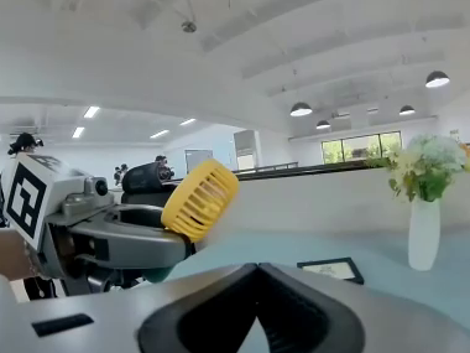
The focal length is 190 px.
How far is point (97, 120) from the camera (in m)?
3.834
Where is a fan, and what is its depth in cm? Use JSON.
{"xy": [193, 200], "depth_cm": 13.6}
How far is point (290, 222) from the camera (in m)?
0.778
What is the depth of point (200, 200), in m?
0.138
